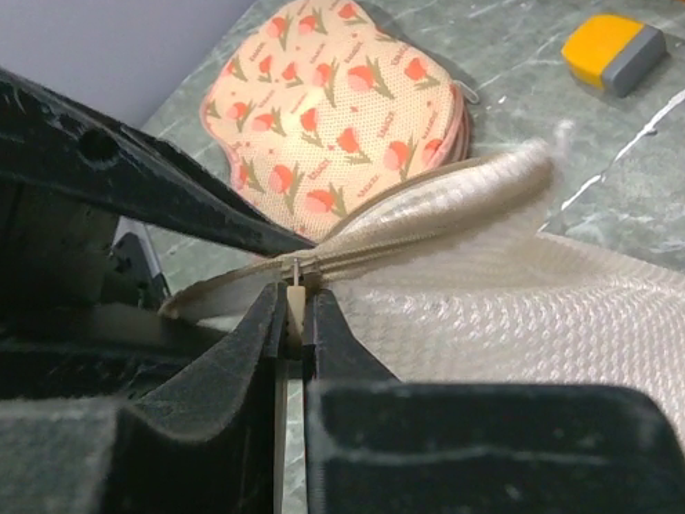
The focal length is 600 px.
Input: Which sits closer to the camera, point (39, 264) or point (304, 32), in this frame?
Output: point (39, 264)
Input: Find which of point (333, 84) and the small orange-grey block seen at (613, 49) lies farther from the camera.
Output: point (333, 84)
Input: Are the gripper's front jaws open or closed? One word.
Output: Closed
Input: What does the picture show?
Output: Black gripper jaws pinch the zipper pull of a whitish textured fabric pouch on a green marbled surface, with a tulip-patterned item and a yellow and grey block behind it.
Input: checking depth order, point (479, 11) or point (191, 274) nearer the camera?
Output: point (479, 11)
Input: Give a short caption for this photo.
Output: Gripper holding a zipper pull
